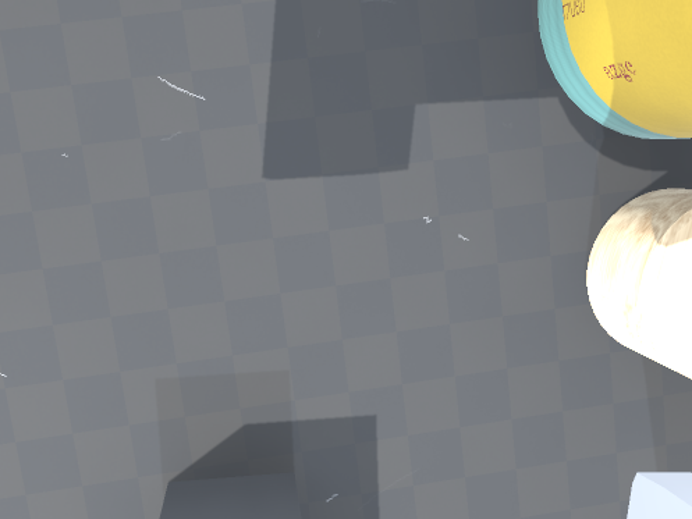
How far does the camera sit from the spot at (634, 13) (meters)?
I'd estimate 0.149 meters.
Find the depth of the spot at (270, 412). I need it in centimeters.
19.7 centimeters from the camera.
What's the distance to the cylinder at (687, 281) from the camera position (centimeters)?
Roughly 17.3 centimeters.
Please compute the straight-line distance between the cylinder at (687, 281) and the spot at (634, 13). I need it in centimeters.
It's about 6.2 centimeters.
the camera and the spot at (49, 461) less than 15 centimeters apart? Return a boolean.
False
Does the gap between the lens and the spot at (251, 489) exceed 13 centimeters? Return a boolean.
True
